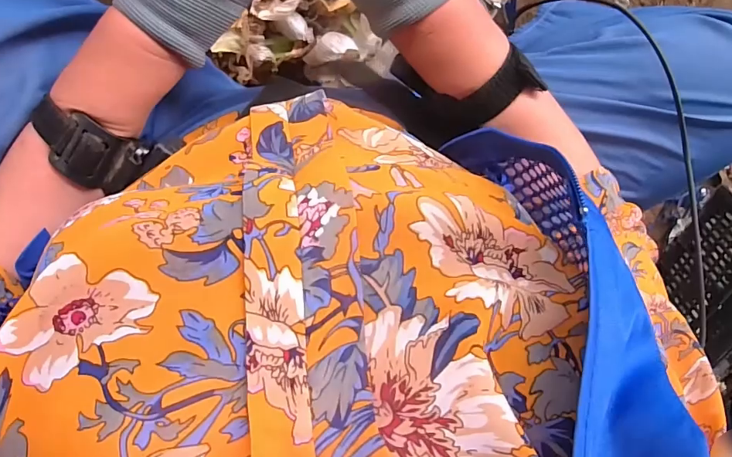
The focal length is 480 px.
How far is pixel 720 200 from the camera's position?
35.97 inches

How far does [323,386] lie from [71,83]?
212 millimetres

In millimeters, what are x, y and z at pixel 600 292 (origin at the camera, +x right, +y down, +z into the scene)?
(78, 24, 145)

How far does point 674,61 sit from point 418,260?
27.1 cm

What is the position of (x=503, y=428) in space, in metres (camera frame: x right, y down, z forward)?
(0.041, 0.062, 0.132)

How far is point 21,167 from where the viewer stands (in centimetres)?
22.0

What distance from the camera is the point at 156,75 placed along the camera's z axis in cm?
23.2

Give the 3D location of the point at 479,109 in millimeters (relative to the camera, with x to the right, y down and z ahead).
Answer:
(70, -71, 280)

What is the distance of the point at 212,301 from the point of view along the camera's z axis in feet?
0.508

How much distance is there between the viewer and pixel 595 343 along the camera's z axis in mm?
138

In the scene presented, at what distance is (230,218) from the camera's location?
0.528 feet

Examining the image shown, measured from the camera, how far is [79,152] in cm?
22.5

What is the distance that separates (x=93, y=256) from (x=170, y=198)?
42 millimetres

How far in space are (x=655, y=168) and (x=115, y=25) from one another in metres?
0.396

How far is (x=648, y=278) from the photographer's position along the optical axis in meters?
0.267

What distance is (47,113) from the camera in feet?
0.735
